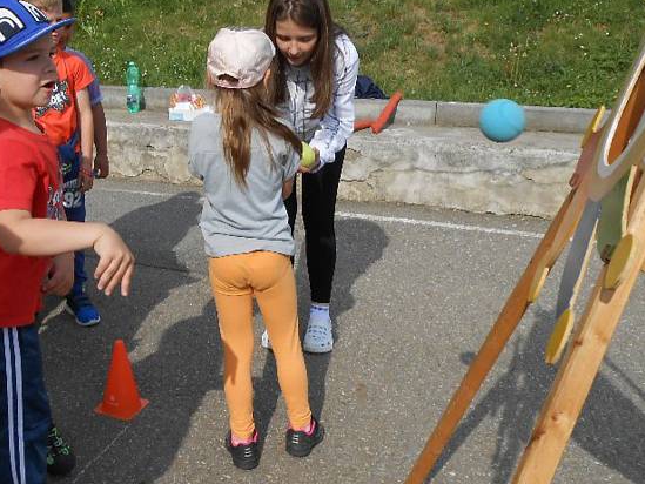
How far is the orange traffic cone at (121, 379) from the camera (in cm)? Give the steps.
Edges: (122, 339), (102, 415)
Actual span ≈ 34.5 cm
Apparent span = sqrt((122 - 102)^2 + (415 - 339)^2) = 79 px
Focal length ≈ 800 px
Distance from the camera = focal length * actual span / apparent span = 800 * 34.5 / 79 = 349.4 cm
